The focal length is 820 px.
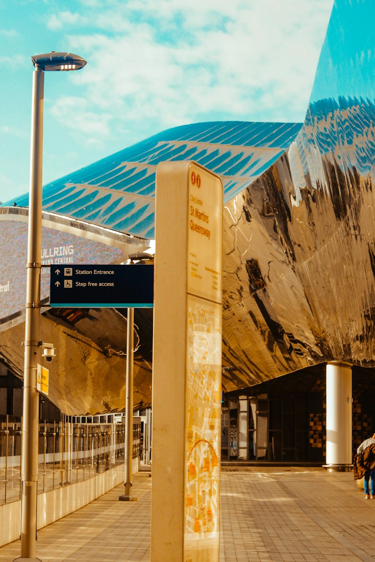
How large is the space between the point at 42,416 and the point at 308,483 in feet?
142

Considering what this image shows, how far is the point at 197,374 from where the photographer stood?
5.19m

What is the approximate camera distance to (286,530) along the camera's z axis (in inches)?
587

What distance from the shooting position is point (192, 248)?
5.15 metres

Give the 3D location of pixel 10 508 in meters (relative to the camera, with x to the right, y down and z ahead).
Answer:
(-2.77, 3.56, 12.86)

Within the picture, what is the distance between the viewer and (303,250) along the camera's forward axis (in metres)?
27.9

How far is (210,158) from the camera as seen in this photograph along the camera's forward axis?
133 feet

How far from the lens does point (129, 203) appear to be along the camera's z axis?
3827 cm

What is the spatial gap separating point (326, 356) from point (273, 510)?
1454 centimetres

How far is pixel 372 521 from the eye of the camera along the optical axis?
16.6 meters

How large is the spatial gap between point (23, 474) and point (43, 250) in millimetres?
27219

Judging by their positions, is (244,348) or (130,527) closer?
(130,527)

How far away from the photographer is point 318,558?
38.2 feet

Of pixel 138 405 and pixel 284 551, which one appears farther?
pixel 138 405

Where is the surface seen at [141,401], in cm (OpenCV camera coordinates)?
(-258, 678, 4623)

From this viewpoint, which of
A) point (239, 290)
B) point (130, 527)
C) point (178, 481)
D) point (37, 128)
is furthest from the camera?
point (239, 290)

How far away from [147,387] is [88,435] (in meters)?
23.4

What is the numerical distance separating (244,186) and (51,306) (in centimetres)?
2220

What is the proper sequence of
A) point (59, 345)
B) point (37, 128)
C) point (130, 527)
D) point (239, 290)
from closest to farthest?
point (37, 128)
point (130, 527)
point (239, 290)
point (59, 345)

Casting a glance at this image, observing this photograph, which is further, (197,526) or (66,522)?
(66,522)

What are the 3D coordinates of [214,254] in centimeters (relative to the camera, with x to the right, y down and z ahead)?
(18, -18, 552)

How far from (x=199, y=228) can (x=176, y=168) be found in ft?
1.39

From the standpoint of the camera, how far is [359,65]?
18.0 metres
